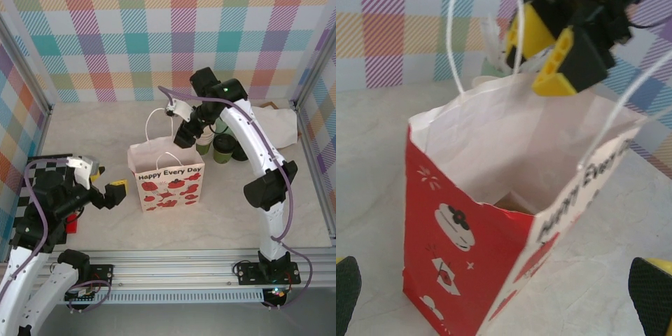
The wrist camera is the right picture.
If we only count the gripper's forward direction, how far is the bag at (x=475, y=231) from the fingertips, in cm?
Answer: Approximately 7.7 centimetres.
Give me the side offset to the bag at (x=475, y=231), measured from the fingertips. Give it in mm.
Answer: Approximately 12 millimetres to the left.
